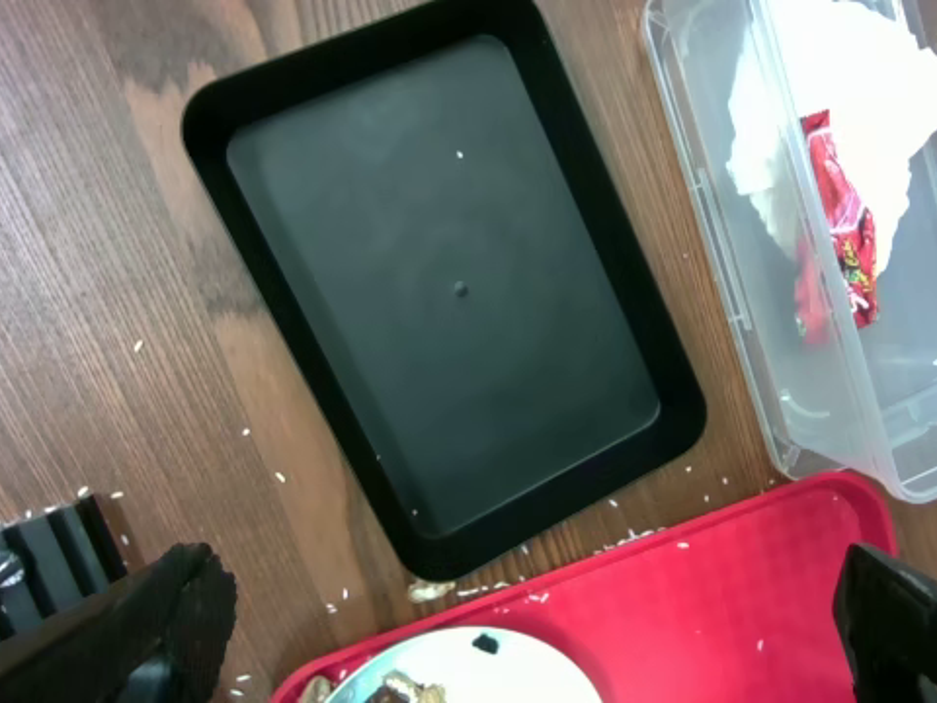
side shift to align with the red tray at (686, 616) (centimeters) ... 9.7 to the right
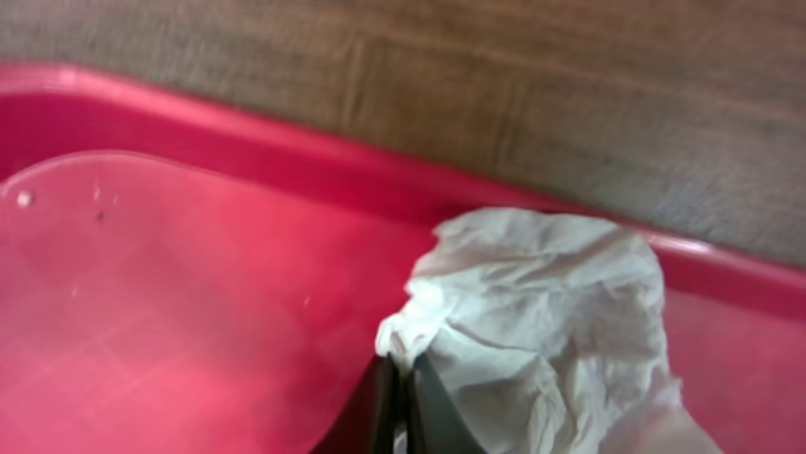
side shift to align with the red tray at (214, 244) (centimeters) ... 3.9 to the left
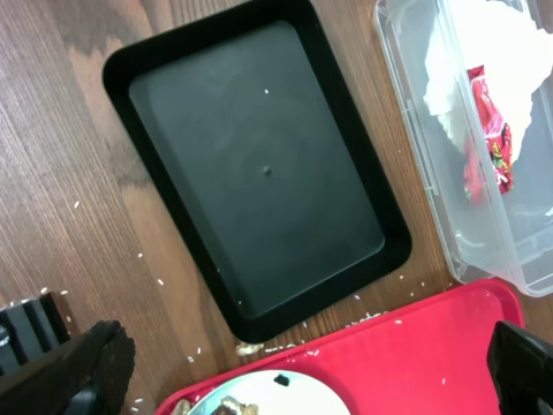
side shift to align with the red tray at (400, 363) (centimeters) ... 9.7 to the right
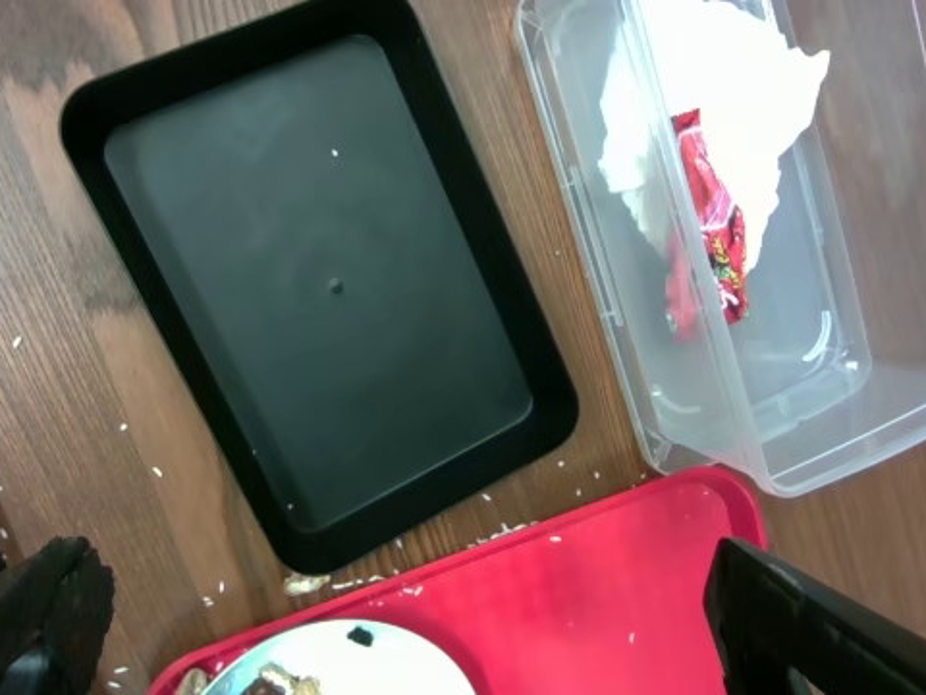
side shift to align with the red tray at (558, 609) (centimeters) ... 9.7 to the right
